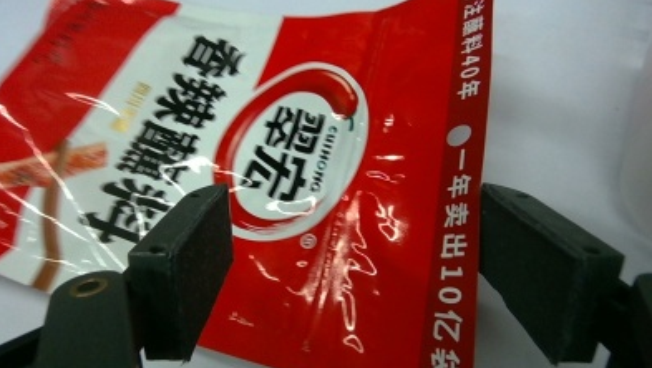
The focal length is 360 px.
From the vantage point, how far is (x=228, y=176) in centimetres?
14.2

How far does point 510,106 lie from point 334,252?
0.320 feet

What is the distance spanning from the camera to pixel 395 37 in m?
0.16

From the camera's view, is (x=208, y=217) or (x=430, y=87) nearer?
(x=208, y=217)

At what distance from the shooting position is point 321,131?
0.475 feet

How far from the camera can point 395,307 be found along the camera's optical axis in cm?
10.3

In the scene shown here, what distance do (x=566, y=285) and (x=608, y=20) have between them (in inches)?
6.36

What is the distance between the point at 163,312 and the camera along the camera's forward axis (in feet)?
0.22

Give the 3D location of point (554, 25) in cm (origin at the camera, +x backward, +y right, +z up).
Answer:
(-16.9, 10.7, 7.4)

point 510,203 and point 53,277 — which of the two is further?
point 53,277

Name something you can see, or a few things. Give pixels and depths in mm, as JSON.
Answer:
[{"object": "pouch", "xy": [302, 164], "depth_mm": 138}]

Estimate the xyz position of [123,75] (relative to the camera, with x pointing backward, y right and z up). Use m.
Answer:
(-0.158, -0.090, 0.049)

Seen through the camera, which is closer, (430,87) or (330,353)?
(330,353)

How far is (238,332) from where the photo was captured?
0.11 meters

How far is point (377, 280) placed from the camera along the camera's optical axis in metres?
0.11

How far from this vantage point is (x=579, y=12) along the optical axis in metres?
0.17

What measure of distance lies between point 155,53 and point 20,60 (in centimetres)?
5.3

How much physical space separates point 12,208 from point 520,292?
0.540ft
